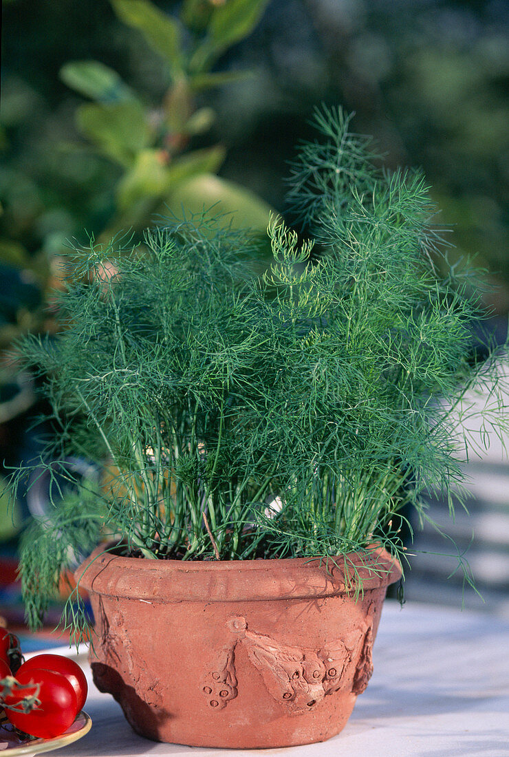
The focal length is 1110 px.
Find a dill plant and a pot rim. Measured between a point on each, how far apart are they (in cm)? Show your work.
Dill plant: at (258, 377), depth ≈ 86.1 cm
Pot rim: at (237, 576), depth ≈ 82.9 cm
Difference across the image ≈ 14.9 cm
Depth difference = 86.1 - 82.9 = 3.2 cm
Distance = sqrt(difference across the image^2 + depth difference^2) = sqrt(14.9^2 + 3.2^2) = 15.2 cm
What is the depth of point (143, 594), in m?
0.837
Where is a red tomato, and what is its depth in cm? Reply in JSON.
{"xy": [48, 707], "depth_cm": 80.0}
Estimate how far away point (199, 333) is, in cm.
83.6
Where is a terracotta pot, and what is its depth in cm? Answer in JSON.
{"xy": [234, 644], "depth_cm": 83.5}
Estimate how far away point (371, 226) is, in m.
0.895
